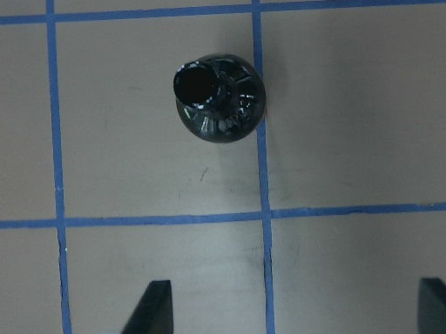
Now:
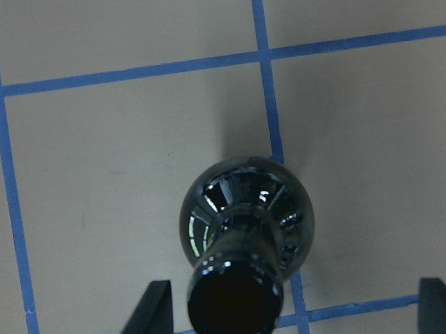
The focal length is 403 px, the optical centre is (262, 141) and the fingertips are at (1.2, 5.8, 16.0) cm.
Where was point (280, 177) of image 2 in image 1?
[249, 70]
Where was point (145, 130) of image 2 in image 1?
[159, 58]
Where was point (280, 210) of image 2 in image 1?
[243, 89]
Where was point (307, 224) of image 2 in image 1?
[259, 108]
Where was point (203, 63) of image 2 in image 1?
[208, 10]
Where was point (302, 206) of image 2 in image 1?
[259, 91]
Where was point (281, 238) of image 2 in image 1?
[237, 102]
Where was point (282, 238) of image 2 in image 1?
[238, 102]
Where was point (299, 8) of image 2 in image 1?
out of view
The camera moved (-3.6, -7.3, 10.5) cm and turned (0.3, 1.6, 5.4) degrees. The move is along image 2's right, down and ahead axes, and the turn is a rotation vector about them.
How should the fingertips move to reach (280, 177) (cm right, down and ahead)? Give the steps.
Same point in image 1: (249, 70)
Lens distortion: small
Corrected for the turn = (249, 70) rotated by (-0.3, -1.6, -5.4) degrees = (231, 74)
Disparity in y = 74 - 177 = -103 px
Pixels from centre = 74 - 141 = -67 px
Depth = (focal length * move down - pixels from centre * move ahead) / disparity = (403 * (-7.3) - (-67) * 10.5) / (-103) = (-2941.9 - (-703.5)) / (-103) = -2238.4 / (-103) = 21.7 cm
Right of the camera = (x - centre x) * depth / focal length = (280 - 262) * 21.7 / 403 = 1.0 cm
Down from the camera = (y - centre y) * depth / focal length = (177 - 141) * 21.7 / 403 = 1.9 cm
Offset = (right, down, depth) - fingertips = (1.0, 1.9, 21.7) - (1.2, 5.8, 16.0) = (-0.2, -3.9, 5.7) cm
Would closing now pinch that exact spot? no
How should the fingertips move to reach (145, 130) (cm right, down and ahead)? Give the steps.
Same point in image 1: (159, 58)
Lens distortion: small
Corrected for the turn = (159, 58) rotated by (-0.3, -1.6, -5.4) degrees = (140, 70)
Disparity in y = 70 - 130 = -60 px
Pixels from centre = 70 - 141 = -71 px
Depth = (focal length * move down - pixels from centre * move ahead) / disparity = (403 * (-7.3) - (-71) * 10.5) / (-60) = (-2941.9 - (-745.5)) / (-60) = -2196.4 / (-60) = 36.6 cm
Right of the camera = (x - centre x) * depth / focal length = (145 - 262) * 36.6 / 403 = -10.6 cm
Down from the camera = (y - centre y) * depth / focal length = (130 - 141) * 36.6 / 403 = -1.0 cm
Offset = (right, down, depth) - fingertips = (-10.6, -1.0, 36.6) - (1.2, 5.8, 16.0) = (-11.8, -6.8, 20.6) cm
Would closing now pinch that exact spot? no
